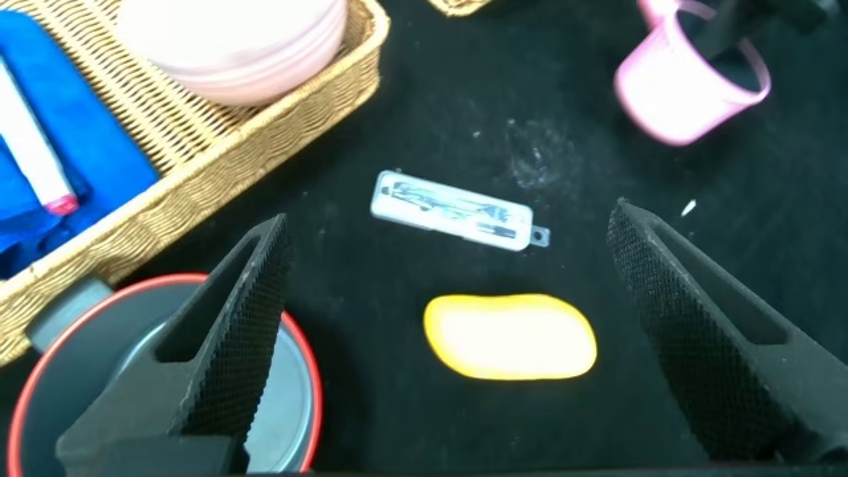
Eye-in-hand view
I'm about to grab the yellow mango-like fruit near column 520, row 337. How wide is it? 5.5 cm
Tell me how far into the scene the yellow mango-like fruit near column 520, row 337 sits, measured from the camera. 27.9 cm
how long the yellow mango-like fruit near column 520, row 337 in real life 11.4 cm
